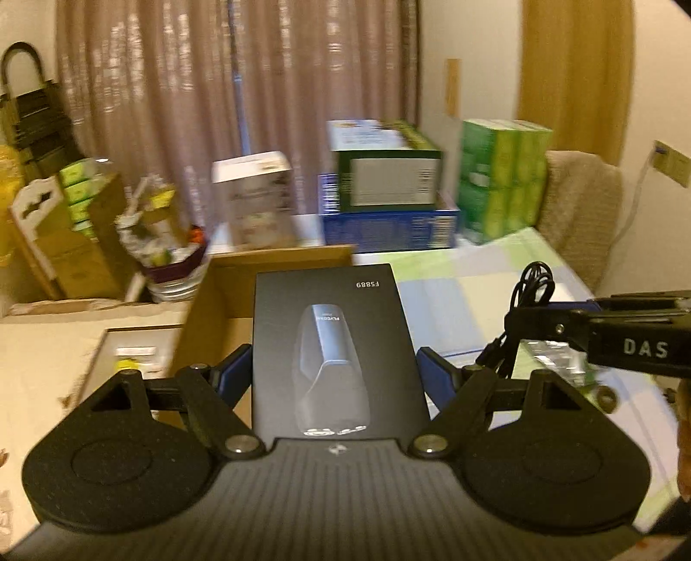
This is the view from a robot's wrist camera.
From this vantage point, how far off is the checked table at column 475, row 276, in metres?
Around 0.583 m.
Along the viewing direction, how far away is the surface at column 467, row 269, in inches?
Around 23.6 in.
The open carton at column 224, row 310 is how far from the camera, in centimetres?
Around 48.0 cm.
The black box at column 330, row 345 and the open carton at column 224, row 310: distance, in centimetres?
Around 38.6 cm.
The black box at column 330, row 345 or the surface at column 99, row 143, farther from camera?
The surface at column 99, row 143.
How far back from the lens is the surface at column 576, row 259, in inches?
Around 33.5 in.
